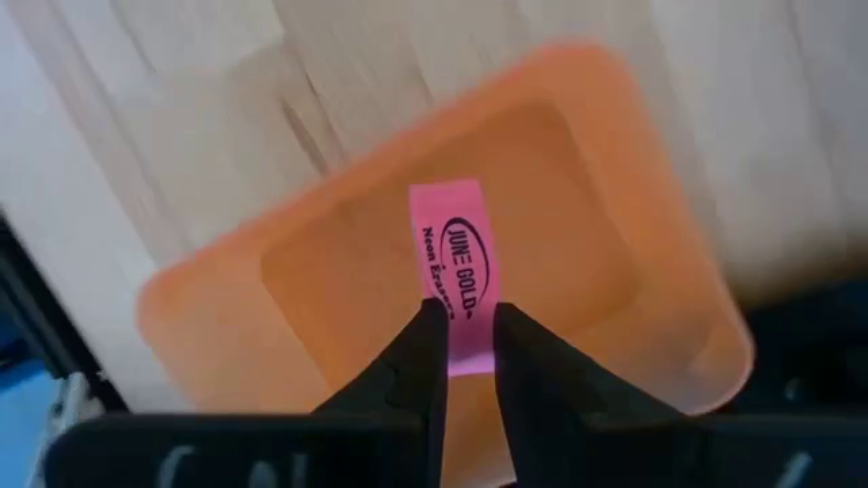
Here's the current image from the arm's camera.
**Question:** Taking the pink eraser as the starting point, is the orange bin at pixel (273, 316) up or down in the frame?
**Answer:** down

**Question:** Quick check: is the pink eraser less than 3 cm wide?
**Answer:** Yes

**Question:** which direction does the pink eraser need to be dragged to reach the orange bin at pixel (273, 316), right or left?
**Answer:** left

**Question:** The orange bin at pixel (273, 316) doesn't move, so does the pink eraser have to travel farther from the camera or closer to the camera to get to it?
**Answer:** farther

